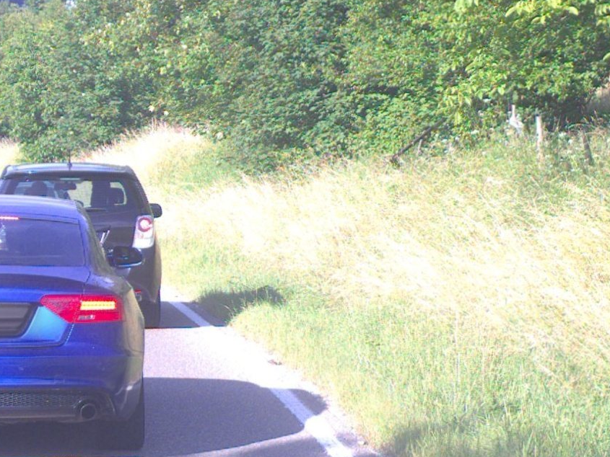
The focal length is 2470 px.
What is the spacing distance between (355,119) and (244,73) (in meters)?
3.97

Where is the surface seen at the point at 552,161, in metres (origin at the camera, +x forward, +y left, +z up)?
(32.72, -3.26, 0.88)

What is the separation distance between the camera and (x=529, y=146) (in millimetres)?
38242

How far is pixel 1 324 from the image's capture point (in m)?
12.4

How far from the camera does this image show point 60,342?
1237 cm

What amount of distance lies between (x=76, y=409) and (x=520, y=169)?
2198 centimetres

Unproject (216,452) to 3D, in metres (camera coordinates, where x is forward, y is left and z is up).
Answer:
(13.69, 0.49, -1.23)

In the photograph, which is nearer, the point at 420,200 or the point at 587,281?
the point at 587,281

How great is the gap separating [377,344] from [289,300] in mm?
6900

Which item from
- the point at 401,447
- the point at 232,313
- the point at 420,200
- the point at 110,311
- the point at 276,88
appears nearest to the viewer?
the point at 110,311

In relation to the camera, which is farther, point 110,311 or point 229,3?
point 229,3

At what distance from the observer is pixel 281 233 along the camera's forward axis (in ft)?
121

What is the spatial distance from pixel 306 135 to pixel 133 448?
41084mm

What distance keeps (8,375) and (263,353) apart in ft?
28.3

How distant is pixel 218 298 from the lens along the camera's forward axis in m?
29.1

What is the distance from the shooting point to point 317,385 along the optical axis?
18.0 meters

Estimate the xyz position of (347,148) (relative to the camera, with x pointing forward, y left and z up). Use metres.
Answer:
(50.42, -0.87, 1.63)

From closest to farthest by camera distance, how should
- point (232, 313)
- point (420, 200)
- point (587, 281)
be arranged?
1. point (587, 281)
2. point (232, 313)
3. point (420, 200)

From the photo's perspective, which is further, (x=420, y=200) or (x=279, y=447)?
(x=420, y=200)

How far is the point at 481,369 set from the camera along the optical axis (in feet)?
57.4

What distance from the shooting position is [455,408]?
1497 centimetres

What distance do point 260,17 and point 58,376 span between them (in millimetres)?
39157

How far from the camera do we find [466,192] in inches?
1432
